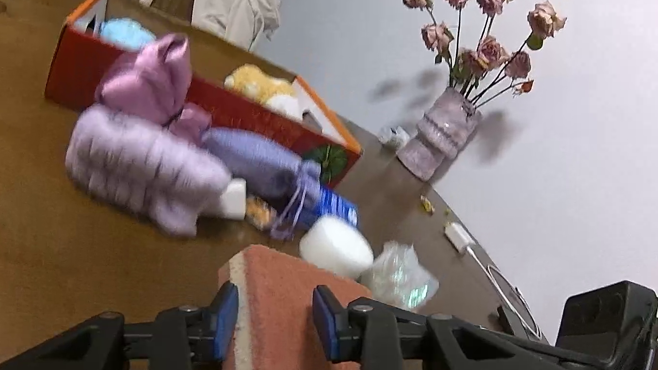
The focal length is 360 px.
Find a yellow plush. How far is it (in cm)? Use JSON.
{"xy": [260, 80], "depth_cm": 49.0}
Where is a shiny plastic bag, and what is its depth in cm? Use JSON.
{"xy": [399, 273], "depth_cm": 27.9}
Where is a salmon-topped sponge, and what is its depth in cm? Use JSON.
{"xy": [279, 316], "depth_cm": 14.8}
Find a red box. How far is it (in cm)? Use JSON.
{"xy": [229, 109], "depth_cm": 31.3}
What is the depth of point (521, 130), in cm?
75.1
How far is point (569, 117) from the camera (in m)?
0.643
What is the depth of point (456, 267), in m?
0.538
